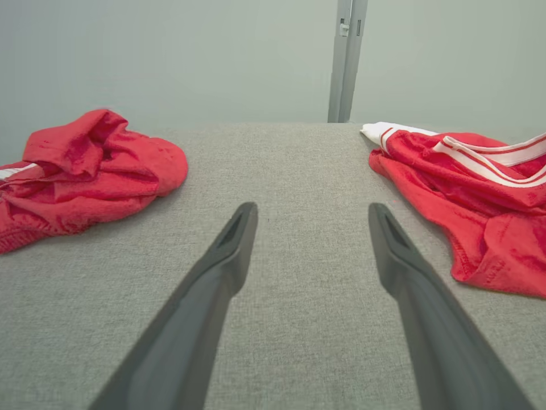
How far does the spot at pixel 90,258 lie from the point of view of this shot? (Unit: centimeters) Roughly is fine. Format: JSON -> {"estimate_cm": 24}
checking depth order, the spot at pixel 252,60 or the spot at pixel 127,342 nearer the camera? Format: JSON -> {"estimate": "spot at pixel 127,342"}
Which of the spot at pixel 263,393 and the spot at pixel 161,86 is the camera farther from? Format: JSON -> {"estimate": "spot at pixel 161,86"}
